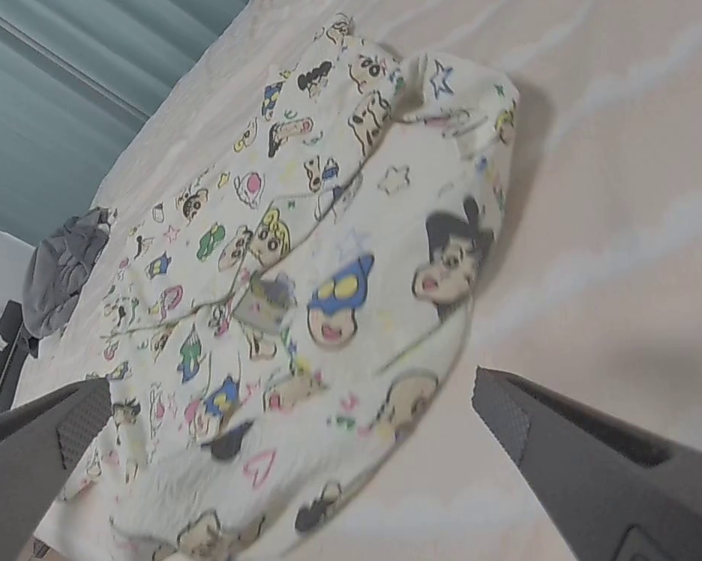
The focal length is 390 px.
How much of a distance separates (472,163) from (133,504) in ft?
0.849

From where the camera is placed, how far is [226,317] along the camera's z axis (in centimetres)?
32.1

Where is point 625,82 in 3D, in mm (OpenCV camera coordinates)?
(147, -92, 165)

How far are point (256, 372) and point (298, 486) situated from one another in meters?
0.101

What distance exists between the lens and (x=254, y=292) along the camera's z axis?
301mm

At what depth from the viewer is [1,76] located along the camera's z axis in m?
1.241

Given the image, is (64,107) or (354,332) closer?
(354,332)

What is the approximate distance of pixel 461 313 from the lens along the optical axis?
18.7 centimetres

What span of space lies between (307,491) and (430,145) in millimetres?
204

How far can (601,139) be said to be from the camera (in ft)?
0.553

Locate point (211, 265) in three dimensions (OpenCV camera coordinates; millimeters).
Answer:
(-141, -12, 379)

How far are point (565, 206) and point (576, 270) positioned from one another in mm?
32

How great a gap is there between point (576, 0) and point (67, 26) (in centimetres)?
190.3

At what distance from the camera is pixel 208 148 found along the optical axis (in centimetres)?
57.5

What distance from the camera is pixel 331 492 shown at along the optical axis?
0.599ft

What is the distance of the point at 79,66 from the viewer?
52.02 inches

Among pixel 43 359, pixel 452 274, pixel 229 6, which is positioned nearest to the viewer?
pixel 452 274

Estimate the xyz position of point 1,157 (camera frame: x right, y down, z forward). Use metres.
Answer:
(-2.045, -0.628, 1.623)

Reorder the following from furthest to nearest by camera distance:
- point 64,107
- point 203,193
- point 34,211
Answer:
point 34,211
point 64,107
point 203,193

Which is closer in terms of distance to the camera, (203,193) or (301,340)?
(301,340)

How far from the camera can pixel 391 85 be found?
9.38 inches

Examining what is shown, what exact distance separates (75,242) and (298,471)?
0.997 meters

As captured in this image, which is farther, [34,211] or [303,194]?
[34,211]
